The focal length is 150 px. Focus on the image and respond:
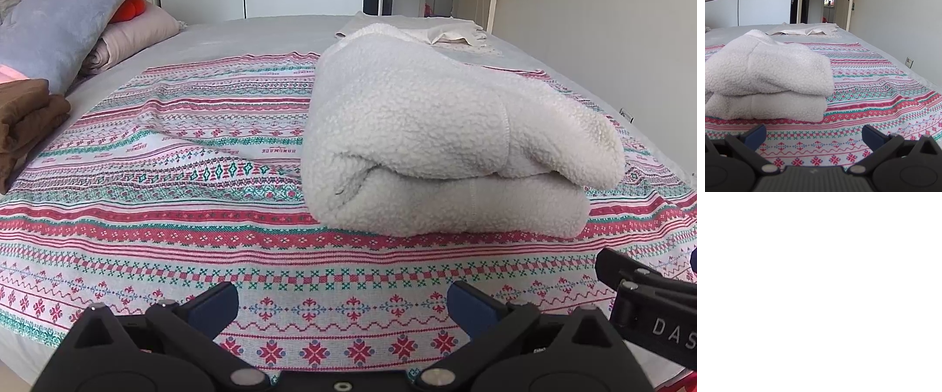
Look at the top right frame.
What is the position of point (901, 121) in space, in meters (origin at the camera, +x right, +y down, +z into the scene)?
(0.170, 0.057, 0.293)

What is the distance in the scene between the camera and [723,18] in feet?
5.772

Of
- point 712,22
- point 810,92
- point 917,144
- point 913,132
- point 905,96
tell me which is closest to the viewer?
point 917,144

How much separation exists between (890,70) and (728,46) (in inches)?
21.57

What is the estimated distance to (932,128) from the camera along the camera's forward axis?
276 millimetres

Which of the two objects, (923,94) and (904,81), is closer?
(923,94)

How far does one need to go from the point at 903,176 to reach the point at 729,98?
0.886 feet

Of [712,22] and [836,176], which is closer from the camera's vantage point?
[836,176]

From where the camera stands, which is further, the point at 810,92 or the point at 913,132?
the point at 913,132

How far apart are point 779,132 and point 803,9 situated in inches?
154.98

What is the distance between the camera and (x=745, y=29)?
112.1 centimetres

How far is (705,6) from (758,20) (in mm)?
1060

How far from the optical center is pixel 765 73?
206 mm

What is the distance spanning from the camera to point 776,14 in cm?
196.2

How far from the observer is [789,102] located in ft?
0.827

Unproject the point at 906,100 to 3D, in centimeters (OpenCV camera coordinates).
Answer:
(21.4, 1.2, 34.5)

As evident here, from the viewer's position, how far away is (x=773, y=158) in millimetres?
199

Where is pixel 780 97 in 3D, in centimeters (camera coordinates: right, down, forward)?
(-7.2, 0.2, 24.9)

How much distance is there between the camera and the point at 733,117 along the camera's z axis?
0.238 meters

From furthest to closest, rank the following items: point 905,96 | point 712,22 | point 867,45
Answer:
point 712,22
point 867,45
point 905,96

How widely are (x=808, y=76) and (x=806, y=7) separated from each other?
3954 millimetres

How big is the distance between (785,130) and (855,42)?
2.638 feet

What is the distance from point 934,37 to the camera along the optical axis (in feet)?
3.019
